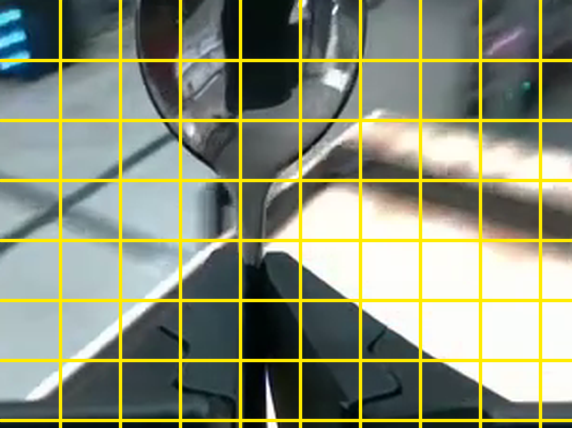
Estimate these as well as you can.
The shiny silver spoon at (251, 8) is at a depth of 0.10 metres.
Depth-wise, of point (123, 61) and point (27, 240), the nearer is point (27, 240).
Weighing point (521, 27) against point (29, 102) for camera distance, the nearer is point (521, 27).
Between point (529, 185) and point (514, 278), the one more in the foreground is point (514, 278).
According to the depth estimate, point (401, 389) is 0.06 metres from the camera.
